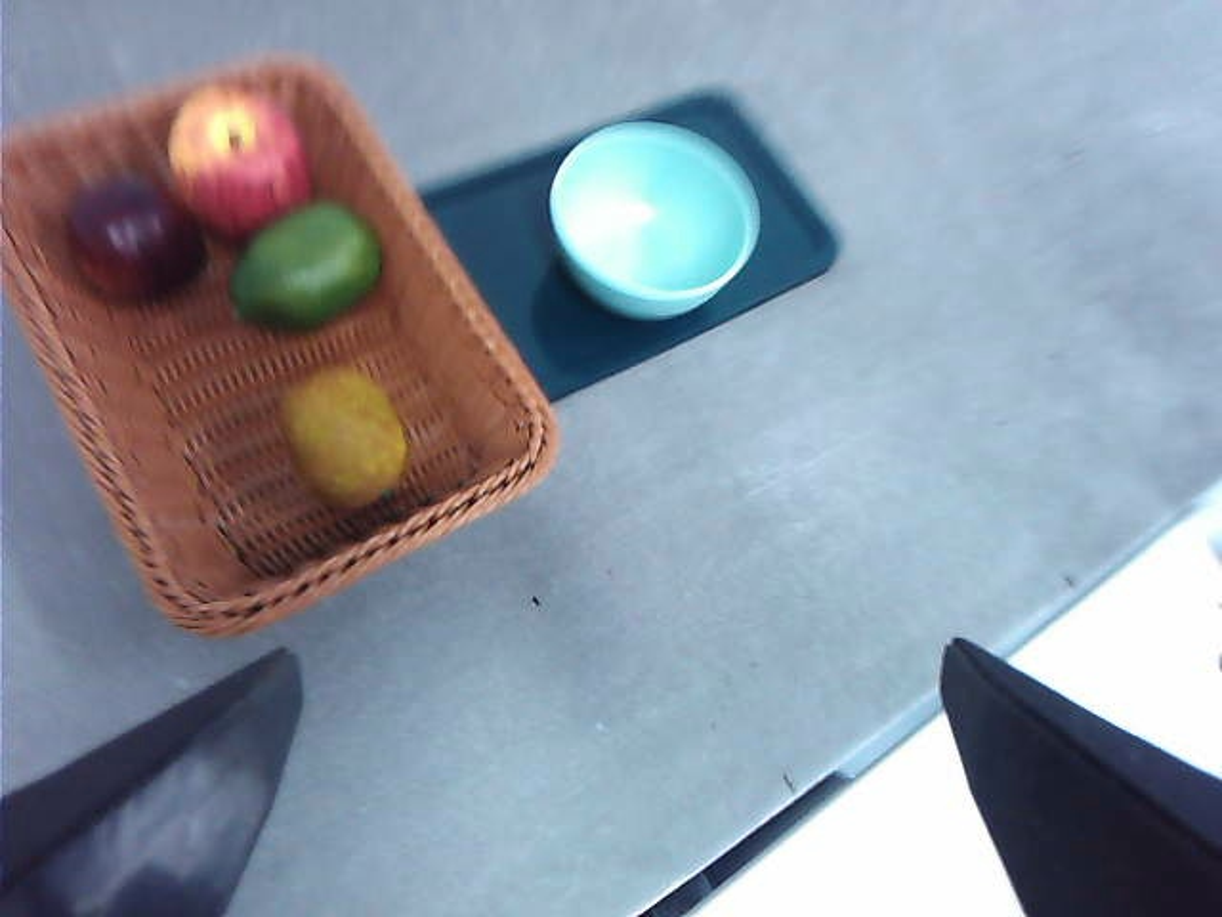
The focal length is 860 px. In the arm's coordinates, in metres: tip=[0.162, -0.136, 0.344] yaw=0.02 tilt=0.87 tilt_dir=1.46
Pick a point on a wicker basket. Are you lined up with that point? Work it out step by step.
Wicker basket: pixel (461, 383)
Spot straight below the gripper: (524, 860)
Offset right in the image ≈ -0.048 m
Offset up in the image ≈ 0.227 m
Image right, in the arm's axes = (cos(yaw), sin(yaw)) = (cos(0.02), sin(0.02)) = (1.000, 0.020)
Image up, in the arm's axes = (-sin(yaw), cos(yaw)) = (-0.020, 1.000)
Move = offset right * image right + offset up * image up = -0.048 * (1.000, 0.020) + 0.227 * (-0.020, 1.000) = (-0.053, 0.226) m
Goal = tip + move = (0.162, -0.136) + (-0.053, 0.226) = (0.109, 0.090) m
Length of the move = sqrt((-0.053)^2 + 0.226^2) = 0.232 m
Lined up (within 0.02 m)? 0.232 >= 0.02, so no
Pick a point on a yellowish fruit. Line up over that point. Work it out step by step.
Yellowish fruit: pixel (346, 432)
Spot straight below the gripper: (524, 860)
Offset right in the image ≈ -0.097 m
Offset up in the image ≈ 0.179 m
Image right, in the arm's axes = (cos(yaw), sin(yaw)) = (cos(0.02), sin(0.02)) = (1.000, 0.020)
Image up, in the arm's axes = (-sin(yaw), cos(yaw)) = (-0.020, 1.000)
Move = offset right * image right + offset up * image up = -0.097 * (1.000, 0.020) + 0.179 * (-0.020, 1.000) = (-0.101, 0.177) m
Goal = tip + move = (0.162, -0.136) + (-0.101, 0.177) = (0.061, 0.041) m
Length of the move = sqrt((-0.101)^2 + 0.177^2) = 0.204 m
Lined up already (within 0.02 m)? 0.204 >= 0.02, so no
